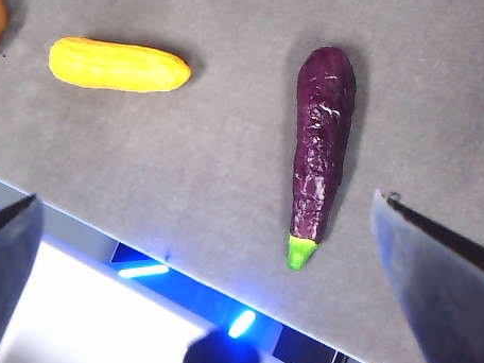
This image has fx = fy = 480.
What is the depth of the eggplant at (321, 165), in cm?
35.6
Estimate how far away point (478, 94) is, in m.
0.351
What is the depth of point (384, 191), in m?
0.363
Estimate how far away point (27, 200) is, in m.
0.103
